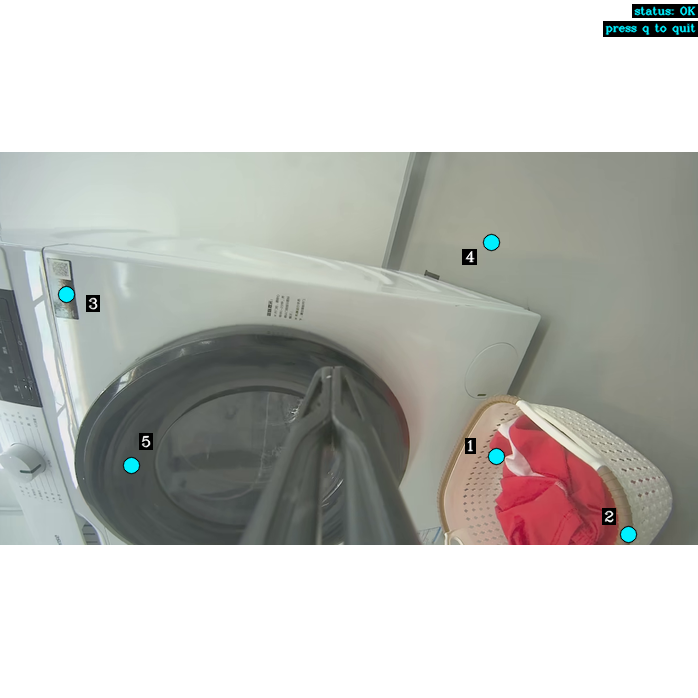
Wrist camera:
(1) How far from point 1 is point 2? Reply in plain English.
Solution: The estimated distance from point 1 to point 2 is 0.226 metres.
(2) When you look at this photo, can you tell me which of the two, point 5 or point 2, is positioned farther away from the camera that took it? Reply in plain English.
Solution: Between point 5 and point 2, the object deeper in the scene is point 5.
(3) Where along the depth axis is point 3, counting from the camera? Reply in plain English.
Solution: The range from the camera to point 3 is 0.320 metres.
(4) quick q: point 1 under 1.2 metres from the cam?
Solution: Yes
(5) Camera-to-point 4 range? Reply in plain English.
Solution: The z-distance from the camera to point 4 is 0.690 metres.
